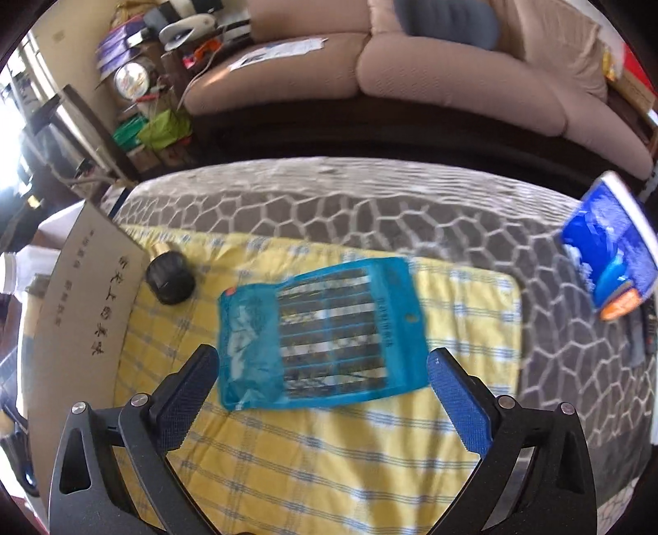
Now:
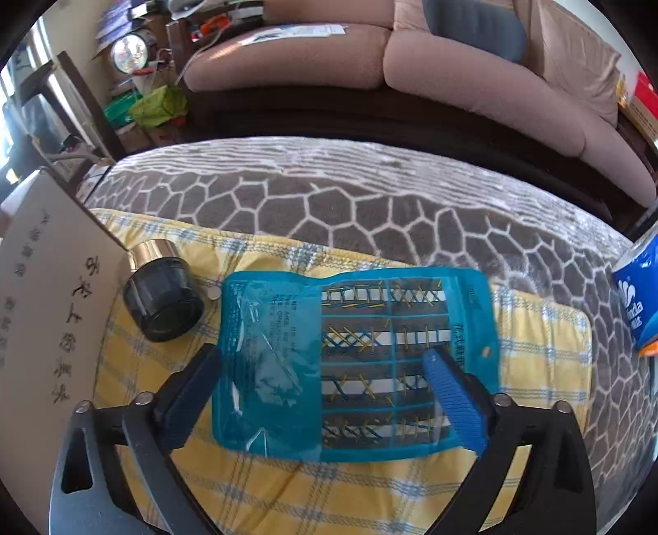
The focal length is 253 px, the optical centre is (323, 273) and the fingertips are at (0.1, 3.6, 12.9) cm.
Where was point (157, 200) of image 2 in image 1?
[167, 216]
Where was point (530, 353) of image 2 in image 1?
[433, 308]
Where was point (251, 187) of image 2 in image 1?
[229, 202]
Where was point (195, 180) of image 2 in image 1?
[193, 199]
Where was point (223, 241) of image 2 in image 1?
[209, 240]
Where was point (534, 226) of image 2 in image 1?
[455, 204]
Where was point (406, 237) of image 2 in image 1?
[327, 226]
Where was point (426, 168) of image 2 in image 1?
[356, 171]
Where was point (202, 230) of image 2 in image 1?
[197, 234]
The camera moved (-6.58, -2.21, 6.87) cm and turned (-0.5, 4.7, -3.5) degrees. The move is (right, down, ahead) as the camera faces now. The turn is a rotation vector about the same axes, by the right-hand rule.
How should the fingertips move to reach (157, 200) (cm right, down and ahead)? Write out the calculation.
In image 1: (167, 216)
Lens distortion: too large to triangulate
Depth ≈ 18.5 cm
Right of the camera ≈ -15.0 cm
Down from the camera ≈ -6.6 cm
From the fingertips = (right, down, depth) - fingertips = (-15.0, -6.6, 18.5) - (0.1, 3.6, 12.9) = (-15.1, -10.2, 5.6) cm
Would closing now pinch that exact spot? no
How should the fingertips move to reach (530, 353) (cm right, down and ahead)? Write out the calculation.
In image 1: (433, 308)
Lens distortion: too large to triangulate
Depth ≈ 11.3 cm
Right of the camera ≈ 13.1 cm
Down from the camera ≈ 5.1 cm
From the fingertips = (right, down, depth) - fingertips = (13.1, 5.1, 11.3) - (0.1, 3.6, 12.9) = (13.0, 1.5, -1.6) cm
Would closing now pinch that exact spot? no
